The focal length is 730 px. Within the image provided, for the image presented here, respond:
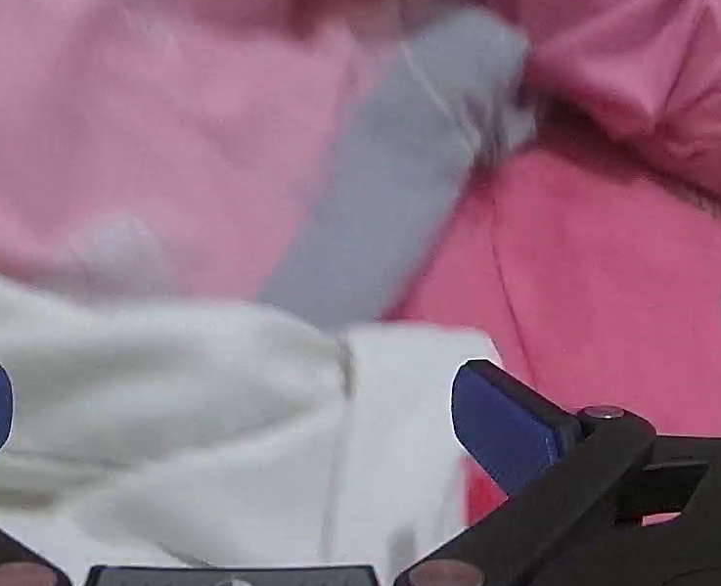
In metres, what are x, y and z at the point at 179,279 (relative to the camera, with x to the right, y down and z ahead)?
(-0.060, -0.004, 0.240)

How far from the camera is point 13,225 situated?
0.665ft

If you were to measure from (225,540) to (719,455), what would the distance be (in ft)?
0.483

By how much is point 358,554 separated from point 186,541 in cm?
4.8

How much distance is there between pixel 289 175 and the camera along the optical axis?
294 millimetres

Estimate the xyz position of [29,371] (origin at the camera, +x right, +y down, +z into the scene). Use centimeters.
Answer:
(-9.4, 2.5, 19.6)

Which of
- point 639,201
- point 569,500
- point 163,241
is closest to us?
point 569,500

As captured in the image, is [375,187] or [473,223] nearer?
[375,187]

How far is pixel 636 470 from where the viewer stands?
8.8 cm

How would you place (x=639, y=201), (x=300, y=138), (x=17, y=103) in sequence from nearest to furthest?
(x=17, y=103)
(x=300, y=138)
(x=639, y=201)

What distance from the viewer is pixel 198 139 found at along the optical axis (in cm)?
26.5

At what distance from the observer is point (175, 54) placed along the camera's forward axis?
274mm

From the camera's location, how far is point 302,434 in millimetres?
216

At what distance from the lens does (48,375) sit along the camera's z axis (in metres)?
0.198

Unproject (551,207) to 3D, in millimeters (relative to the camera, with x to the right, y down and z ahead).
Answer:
(121, -51, 450)

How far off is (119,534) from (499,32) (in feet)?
1.053

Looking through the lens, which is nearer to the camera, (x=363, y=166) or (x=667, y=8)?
(x=363, y=166)

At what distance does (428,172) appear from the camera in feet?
1.196

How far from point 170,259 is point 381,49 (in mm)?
172

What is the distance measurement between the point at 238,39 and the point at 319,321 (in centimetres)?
12.9

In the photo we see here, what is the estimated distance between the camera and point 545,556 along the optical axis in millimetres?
69

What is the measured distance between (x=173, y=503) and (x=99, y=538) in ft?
0.083
